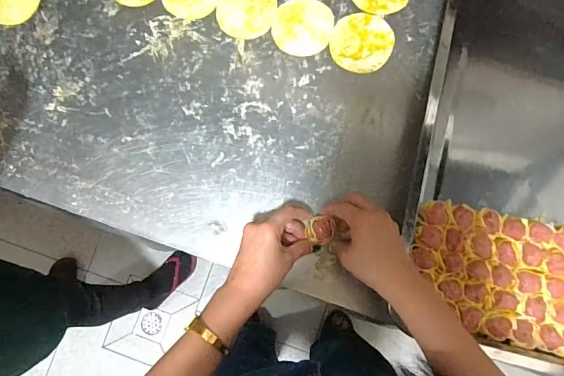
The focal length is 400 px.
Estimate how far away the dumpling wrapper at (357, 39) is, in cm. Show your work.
Opposite edges: (328, 43), (394, 43)
True size ~ 9.0 cm
Size in the image = 394 - 328 = 66 px
Depth = focal length * true size / size in the image = 400 * 9.0 / 66 = 54.5 cm
